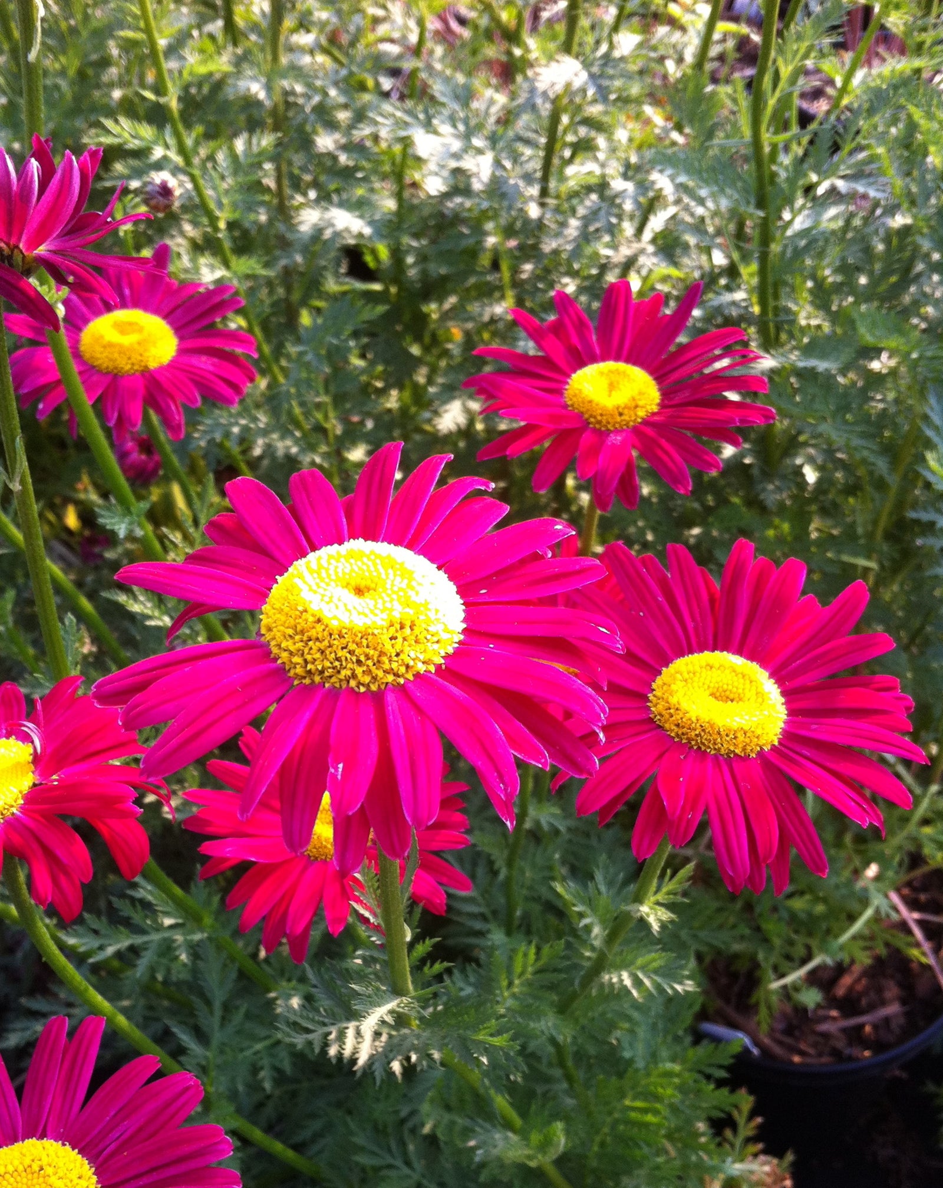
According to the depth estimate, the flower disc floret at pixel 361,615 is 18 centimetres from the camera.
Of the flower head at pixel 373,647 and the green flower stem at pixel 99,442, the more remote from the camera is the green flower stem.
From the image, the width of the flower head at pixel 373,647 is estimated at 6 centimetres.
